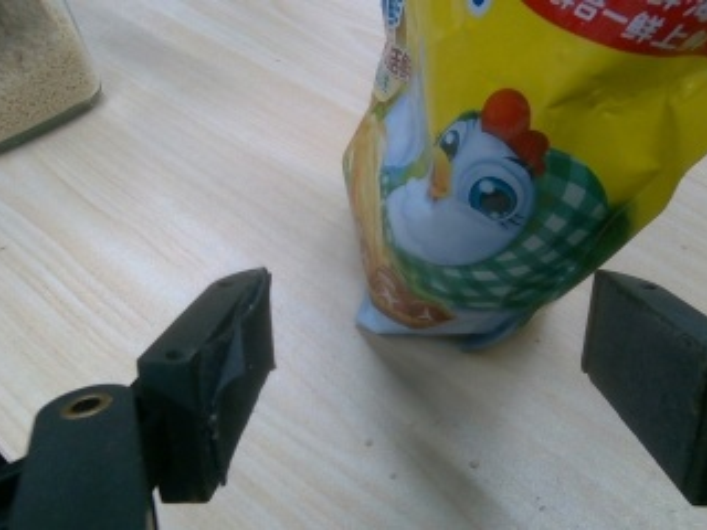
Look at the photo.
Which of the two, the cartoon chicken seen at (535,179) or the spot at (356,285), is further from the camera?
The spot at (356,285).

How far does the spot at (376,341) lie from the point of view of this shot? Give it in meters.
0.165 m.

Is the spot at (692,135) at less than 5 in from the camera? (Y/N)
Y.

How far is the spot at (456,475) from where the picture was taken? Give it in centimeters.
13.9 cm.

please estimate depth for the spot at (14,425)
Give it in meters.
0.150 m.

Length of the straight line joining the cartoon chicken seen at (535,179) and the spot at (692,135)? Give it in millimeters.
25 mm.

